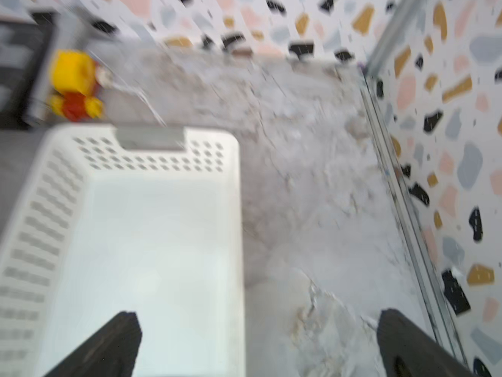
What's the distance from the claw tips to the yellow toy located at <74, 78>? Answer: approx. 40.2 cm
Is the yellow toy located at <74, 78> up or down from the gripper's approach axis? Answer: up
